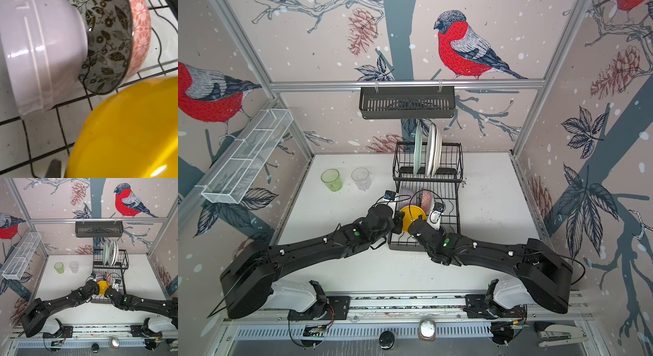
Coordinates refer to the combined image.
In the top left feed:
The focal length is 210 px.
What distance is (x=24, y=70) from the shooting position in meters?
0.129

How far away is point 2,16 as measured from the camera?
12.2 centimetres

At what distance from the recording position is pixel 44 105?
0.157 metres

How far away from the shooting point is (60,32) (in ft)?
0.458

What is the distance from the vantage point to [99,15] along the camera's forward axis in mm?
242

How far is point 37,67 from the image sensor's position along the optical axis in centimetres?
13.2

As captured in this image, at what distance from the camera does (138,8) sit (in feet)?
0.527

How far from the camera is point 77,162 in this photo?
0.083 m

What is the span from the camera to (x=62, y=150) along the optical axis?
0.221 metres

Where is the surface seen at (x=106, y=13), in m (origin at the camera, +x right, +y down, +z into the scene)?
(0.021, -0.085, 0.238)

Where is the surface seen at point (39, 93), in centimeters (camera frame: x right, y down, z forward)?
(-3.4, 0.2, 14.3)
